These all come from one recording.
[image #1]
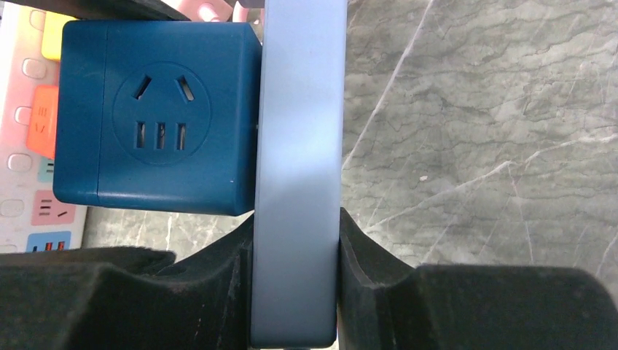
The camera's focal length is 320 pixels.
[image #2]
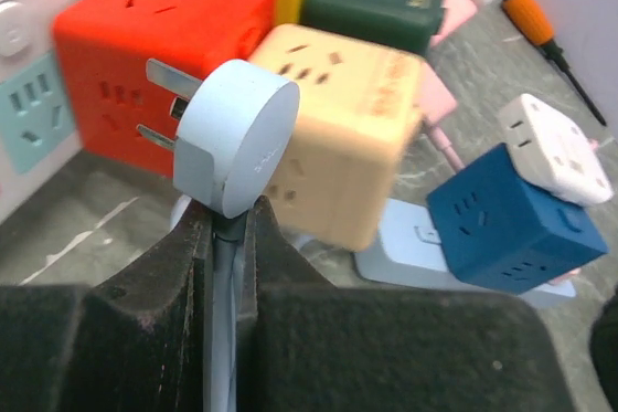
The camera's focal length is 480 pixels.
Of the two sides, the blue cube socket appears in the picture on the right.
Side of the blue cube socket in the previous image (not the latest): left.
